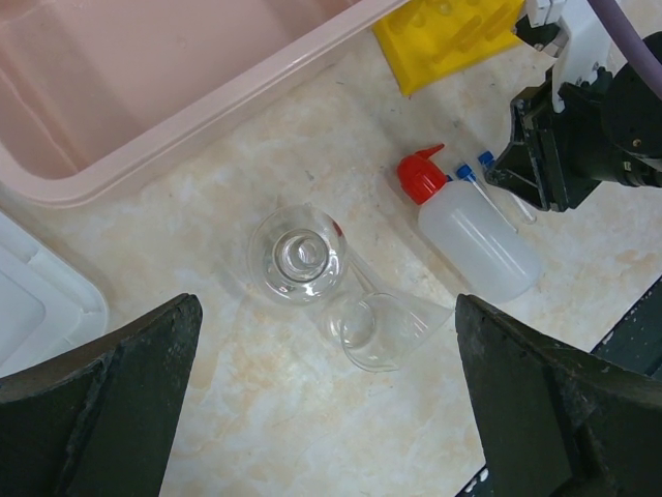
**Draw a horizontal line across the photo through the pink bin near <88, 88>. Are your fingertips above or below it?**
The fingertips appear below the pink bin near <88, 88> in the photo.

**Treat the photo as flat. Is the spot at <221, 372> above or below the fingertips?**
The spot at <221, 372> appears below the fingertips in the photo.

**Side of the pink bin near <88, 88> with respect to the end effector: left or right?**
Left, no doubt.

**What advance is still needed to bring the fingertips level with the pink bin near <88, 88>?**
The pink bin near <88, 88> is 9.7 in ahead.

